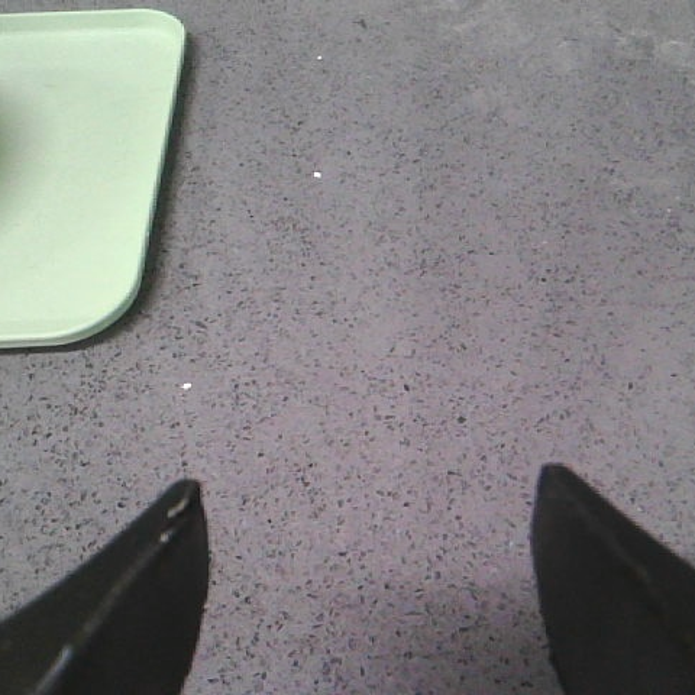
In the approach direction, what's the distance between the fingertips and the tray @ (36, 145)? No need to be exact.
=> 31 cm
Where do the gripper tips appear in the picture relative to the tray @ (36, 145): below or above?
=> below
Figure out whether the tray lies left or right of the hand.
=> left
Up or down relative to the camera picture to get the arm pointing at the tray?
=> up
